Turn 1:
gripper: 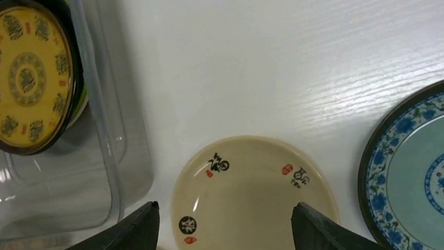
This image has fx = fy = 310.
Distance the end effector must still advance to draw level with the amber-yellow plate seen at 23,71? About 198 mm.
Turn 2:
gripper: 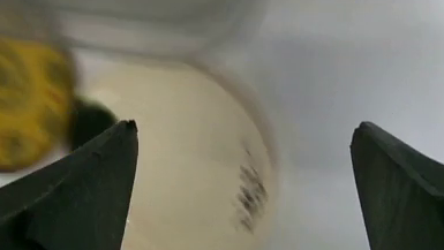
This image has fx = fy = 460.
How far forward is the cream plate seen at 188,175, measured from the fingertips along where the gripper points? Around 63 mm to go.
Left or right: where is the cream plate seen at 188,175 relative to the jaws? Left, as far as I can tell.
